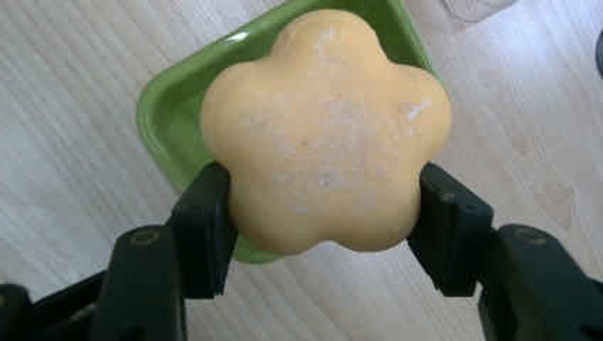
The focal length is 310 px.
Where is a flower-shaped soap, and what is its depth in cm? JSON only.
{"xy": [326, 131], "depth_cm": 7.0}
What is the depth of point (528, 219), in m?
0.207
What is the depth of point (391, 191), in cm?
7.3
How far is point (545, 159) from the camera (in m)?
0.207
